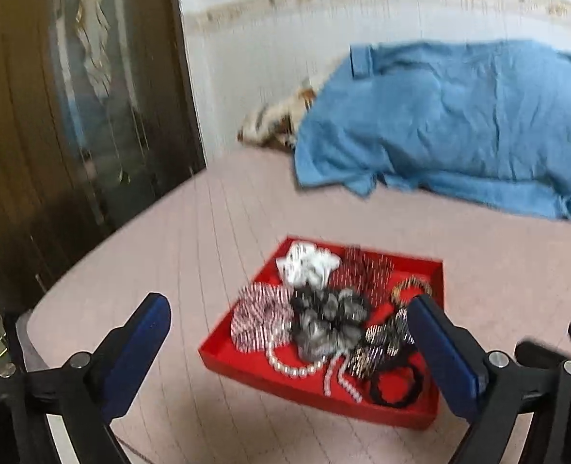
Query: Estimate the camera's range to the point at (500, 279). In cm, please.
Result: 36.2 centimetres
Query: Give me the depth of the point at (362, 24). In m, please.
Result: 0.788 metres
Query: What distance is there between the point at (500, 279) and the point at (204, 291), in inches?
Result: 17.5 inches
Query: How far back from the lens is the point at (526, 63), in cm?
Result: 49.2 centimetres
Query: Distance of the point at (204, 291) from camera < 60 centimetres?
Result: yes
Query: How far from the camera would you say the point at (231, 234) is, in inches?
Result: 21.4 inches
